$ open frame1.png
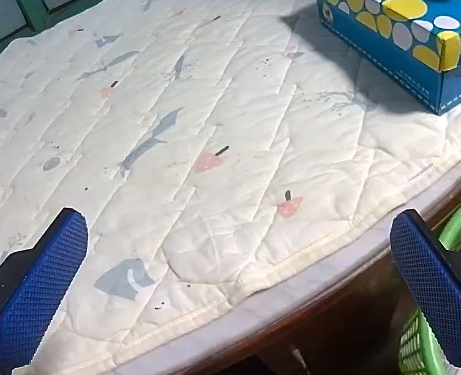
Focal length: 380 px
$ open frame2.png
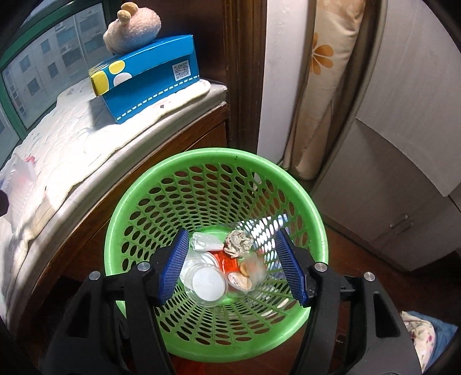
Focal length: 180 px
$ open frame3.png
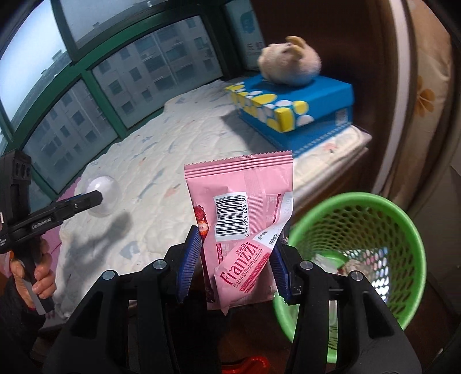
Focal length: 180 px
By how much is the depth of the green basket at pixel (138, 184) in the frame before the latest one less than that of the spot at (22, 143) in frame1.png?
23.0 centimeters
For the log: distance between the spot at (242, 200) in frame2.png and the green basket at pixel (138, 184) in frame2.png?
17.8 centimeters
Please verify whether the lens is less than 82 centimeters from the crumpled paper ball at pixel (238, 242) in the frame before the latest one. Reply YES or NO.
YES
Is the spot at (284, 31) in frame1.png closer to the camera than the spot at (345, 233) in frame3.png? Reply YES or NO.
NO
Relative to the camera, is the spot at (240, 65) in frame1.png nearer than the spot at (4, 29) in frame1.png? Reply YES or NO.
YES
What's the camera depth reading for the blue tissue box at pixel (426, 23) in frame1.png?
25.0 centimeters
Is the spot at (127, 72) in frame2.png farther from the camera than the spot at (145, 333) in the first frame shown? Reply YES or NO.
NO
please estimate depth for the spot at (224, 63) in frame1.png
43.7 centimeters
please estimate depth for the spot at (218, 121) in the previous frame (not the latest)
30.3 centimeters
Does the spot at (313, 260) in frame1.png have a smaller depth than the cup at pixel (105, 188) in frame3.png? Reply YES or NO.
NO
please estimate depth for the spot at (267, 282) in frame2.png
29.2 centimeters
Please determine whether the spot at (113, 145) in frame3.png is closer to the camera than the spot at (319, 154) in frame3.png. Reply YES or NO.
NO
